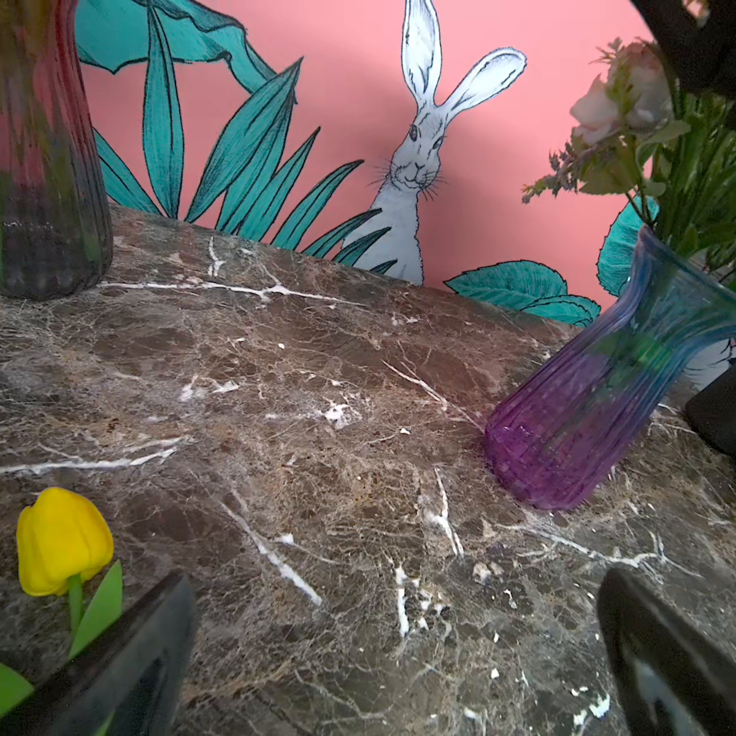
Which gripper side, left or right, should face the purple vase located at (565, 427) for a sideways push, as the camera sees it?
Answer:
Right.
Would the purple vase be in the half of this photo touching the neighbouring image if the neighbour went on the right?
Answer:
Yes.
